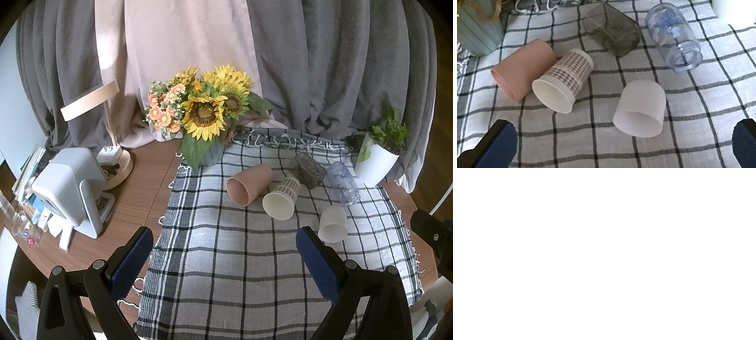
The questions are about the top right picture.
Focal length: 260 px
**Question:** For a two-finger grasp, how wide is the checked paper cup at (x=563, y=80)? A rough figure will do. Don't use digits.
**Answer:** Two inches.

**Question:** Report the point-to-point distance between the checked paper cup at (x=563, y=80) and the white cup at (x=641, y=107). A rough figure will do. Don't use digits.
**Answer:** Five inches.

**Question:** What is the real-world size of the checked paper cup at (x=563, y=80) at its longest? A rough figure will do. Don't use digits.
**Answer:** Four inches.

